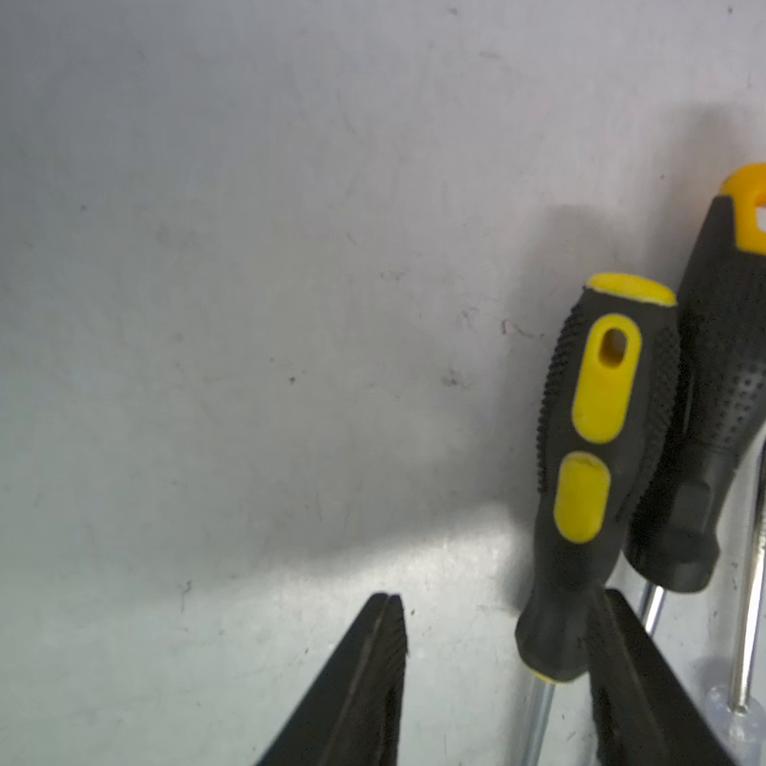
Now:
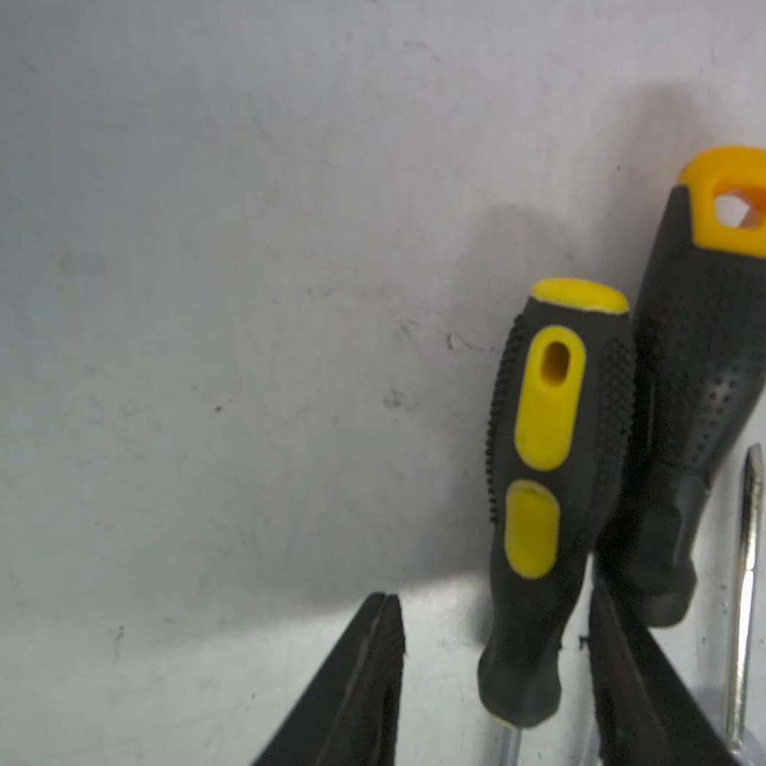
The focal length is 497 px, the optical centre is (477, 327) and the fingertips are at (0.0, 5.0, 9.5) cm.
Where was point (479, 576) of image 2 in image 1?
[520, 544]
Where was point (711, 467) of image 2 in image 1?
[741, 448]
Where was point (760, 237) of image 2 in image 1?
out of view
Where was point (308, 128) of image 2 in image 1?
[389, 125]
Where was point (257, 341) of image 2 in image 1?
[331, 319]
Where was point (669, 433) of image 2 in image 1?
[706, 416]
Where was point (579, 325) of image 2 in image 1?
[635, 314]
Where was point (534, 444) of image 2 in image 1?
[591, 420]
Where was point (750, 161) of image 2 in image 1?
out of view
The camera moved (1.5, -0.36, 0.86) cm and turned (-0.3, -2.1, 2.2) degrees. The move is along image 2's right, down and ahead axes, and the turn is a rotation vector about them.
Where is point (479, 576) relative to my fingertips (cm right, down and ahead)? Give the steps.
Match in image 1: (520, 544)
Lens distortion: small
Corrected for the turn = (520, 544) rotated by (0.3, 2.1, -2.2) degrees = (547, 540)
Shift in x = 547 - 479 = 68 px
Pixels from centre = 547 - 477 = 70 px
Depth = (focal length * move right - pixels from centre * move ahead) / shift = (497 * 1.5 - 70 * 0.86) / 68 = (745.5 - 60.2) / 68 = 685.3 / 68 = 10.1 cm
Right of the camera: about 0.0 cm
Down from the camera: about 4.7 cm
Offset = (right, down, depth) - fingertips = (0.0, 4.7, 10.1) - (0.0, 5.0, 9.5) = (0.0, -0.3, 0.6) cm
Would closing now pinch that exact spot? maybe
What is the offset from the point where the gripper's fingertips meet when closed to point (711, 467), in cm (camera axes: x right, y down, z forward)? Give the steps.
Match in image 1: (741, 448)
Lens distortion: small
Corrected for the turn = (741, 448) rotated by (0.3, 2.1, -2.2) degrees = (769, 437)
Shift in x = 769 - 711 = 58 px
Pixels from centre = 769 - 477 = 292 px
Depth = (focal length * move right - pixels from centre * move ahead) / shift = (497 * 1.5 - 292 * 0.86) / 58 = (745.5 - 251.12) / 58 = 494.38 / 58 = 8.5 cm
Right of the camera: about 4.0 cm
Down from the camera: about 2.2 cm
Offset = (right, down, depth) - fingertips = (4.0, 2.2, 8.5) - (0.0, 5.0, 9.5) = (4.0, -2.8, -1.0) cm
Would closing now pinch that exact spot? no
